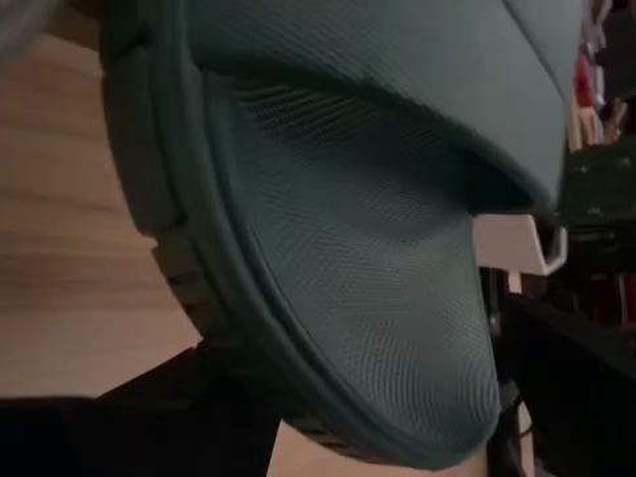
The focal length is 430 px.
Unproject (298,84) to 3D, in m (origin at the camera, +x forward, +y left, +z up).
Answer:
(0.058, 0.002, 0.021)

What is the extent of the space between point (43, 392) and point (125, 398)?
0.17 metres

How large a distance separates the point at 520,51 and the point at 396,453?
0.08m

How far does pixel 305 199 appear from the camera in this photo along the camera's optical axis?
6.6cm

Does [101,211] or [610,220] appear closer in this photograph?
[101,211]

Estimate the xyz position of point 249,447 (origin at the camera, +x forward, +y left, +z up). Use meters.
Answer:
(0.077, 0.012, -0.037)

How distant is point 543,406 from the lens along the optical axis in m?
0.08

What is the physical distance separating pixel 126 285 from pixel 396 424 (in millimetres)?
193

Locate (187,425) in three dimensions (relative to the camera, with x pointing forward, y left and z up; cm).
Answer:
(5.7, 1.7, -2.4)

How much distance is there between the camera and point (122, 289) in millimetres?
230

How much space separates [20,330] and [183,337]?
3.02 inches

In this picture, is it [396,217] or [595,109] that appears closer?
[396,217]

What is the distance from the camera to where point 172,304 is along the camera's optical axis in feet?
0.82

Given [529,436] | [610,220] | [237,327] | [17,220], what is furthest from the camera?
[529,436]

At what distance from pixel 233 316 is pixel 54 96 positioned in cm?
20.8

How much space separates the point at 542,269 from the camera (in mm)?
326

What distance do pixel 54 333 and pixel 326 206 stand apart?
188mm

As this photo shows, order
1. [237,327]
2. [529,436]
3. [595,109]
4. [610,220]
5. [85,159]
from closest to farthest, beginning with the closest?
[237,327] → [85,159] → [610,220] → [529,436] → [595,109]

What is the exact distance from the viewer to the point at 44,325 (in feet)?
0.67

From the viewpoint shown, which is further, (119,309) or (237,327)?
(119,309)

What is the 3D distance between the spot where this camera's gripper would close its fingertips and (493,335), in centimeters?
49.0

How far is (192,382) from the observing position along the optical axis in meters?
0.07

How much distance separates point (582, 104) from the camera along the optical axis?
68.96 inches

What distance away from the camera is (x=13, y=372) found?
194 millimetres

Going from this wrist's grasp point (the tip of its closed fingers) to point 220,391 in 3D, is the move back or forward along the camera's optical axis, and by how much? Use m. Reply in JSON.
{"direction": "back", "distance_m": 0.041}

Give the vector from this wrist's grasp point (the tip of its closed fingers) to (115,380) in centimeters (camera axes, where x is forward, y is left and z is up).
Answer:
(11.4, 12.1, -5.1)

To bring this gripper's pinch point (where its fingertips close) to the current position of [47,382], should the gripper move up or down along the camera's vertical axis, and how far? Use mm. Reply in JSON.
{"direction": "down", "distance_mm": 44}
